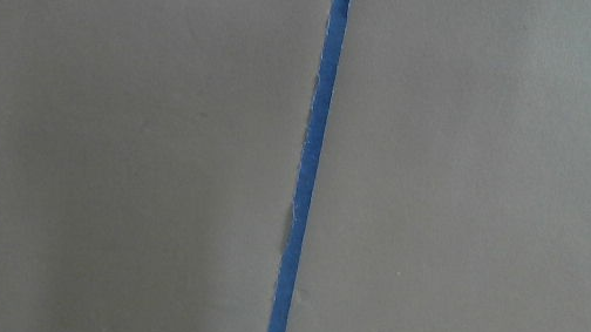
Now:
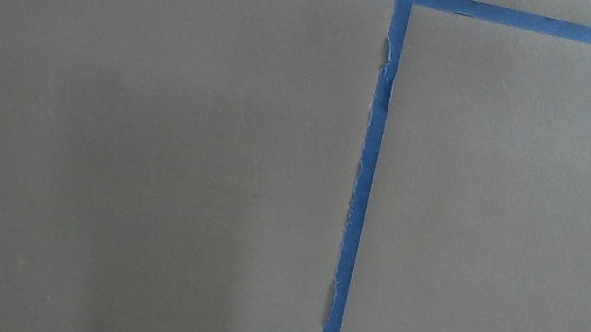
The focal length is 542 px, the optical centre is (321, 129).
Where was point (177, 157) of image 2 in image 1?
[115, 73]
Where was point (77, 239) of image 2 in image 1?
[9, 166]
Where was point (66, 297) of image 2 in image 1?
[0, 228]
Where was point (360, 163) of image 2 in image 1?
[318, 76]
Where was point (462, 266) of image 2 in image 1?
[430, 187]
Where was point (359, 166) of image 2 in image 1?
[316, 79]
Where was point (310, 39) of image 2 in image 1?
out of view
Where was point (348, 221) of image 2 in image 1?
[306, 140]
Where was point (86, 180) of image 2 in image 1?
[14, 100]
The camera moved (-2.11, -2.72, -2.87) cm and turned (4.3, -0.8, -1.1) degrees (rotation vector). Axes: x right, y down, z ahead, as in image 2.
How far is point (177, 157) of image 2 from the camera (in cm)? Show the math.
In image 1: (115, 73)
Lens distortion: small
With the camera's turn undone = (115, 73) rotated by (-4.3, 0.8, 1.1) degrees = (125, 110)
Disparity in x = 125 - 177 = -52 px
Pixels from centre = 125 - 321 = -196 px
Depth = (focal length * move right - pixels from centre * move ahead) / disparity = (542 * (-2.11) - (-196) * (-2.87)) / (-52) = (-1143.62 - 562.52) / (-52) = -1706.14 / (-52) = 32.8 cm
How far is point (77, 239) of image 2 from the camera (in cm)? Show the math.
In image 1: (9, 166)
Lens distortion: small
With the camera's turn undone = (9, 166) rotated by (-4.3, 0.8, 1.1) degrees = (16, 201)
Disparity in x = 16 - 77 = -61 px
Pixels from centre = 16 - 321 = -305 px
Depth = (focal length * move right - pixels from centre * move ahead) / disparity = (542 * (-2.11) - (-305) * (-2.87)) / (-61) = (-1143.62 - 875.35) / (-61) = -2018.97 / (-61) = 33.1 cm
